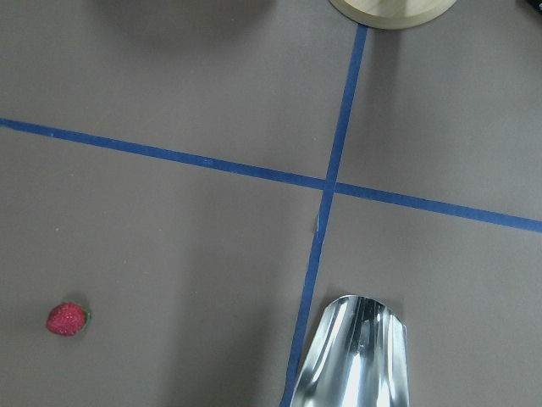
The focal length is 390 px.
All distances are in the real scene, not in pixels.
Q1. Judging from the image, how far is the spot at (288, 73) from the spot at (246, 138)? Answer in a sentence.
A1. I get 7.5 centimeters.

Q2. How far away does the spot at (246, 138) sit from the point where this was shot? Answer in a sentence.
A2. It's about 37.9 centimeters away.

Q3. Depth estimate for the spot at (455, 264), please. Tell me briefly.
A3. Somewhere near 35.2 centimeters.

